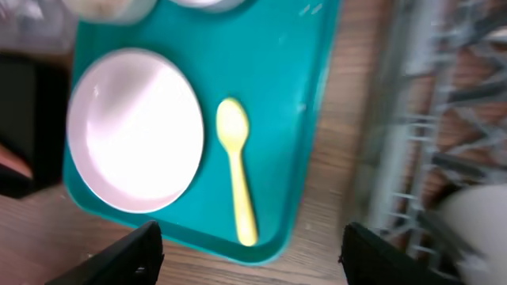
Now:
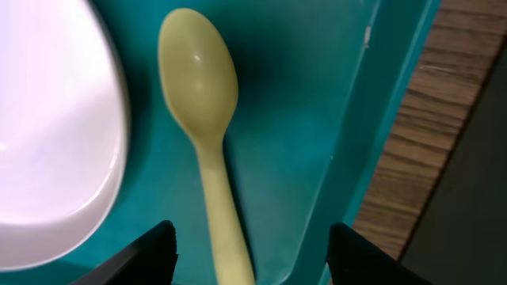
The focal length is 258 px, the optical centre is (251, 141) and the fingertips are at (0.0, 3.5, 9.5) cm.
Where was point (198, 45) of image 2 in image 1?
[232, 113]
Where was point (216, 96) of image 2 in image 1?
[239, 131]
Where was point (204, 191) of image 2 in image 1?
[231, 175]
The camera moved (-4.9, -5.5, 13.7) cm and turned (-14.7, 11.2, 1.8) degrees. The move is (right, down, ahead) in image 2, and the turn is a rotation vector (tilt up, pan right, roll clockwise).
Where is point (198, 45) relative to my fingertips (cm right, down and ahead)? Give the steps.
Same point in image 1: (232, 113)
Lens distortion: small, but the point shifts too little to triangulate reliably
Depth ≈ 9.9 cm
Right of the camera = (x − centre x) × depth / focal length = (198 − 251) × 9.9 / 258 = -2.0 cm
Down from the camera = (y − centre y) × depth / focal length = (45 − 141) × 9.9 / 258 = -3.7 cm
From the fingertips = (right, down, depth) − fingertips = (-2.0, -3.7, 9.9) − (0.0, 3.5, 9.5) = (-2.0, -7.2, 0.4) cm
Between the fingers? no
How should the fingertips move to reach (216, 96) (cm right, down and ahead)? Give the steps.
Same point in image 1: (239, 131)
Lens distortion: small
With the camera's turn undone = (239, 131) rotated by (14.7, -11.2, -1.8) degrees = (184, 62)
Disparity in y = 62 − 96 = -34 px
Pixels from centre = 62 − 141 = -79 px
Depth = (focal length × move down − pixels from centre × move ahead) / disparity = (258 × (-5.5) − (-79) × 13.7) / (-34) = (-1419 − (-1082.3)) / (-34) = -336.7 / (-34) = 9.9 cm
Right of the camera = (x − centre x) × depth / focal length = (216 − 251) × 9.9 / 258 = -1.3 cm
Down from the camera = (y − centre y) × depth / focal length = (96 − 141) × 9.9 / 258 = -1.7 cm
From the fingertips = (right, down, depth) − fingertips = (-1.3, -1.7, 9.9) − (0.0, 3.5, 9.5) = (-1.3, -5.2, 0.4) cm
Between the fingers? no
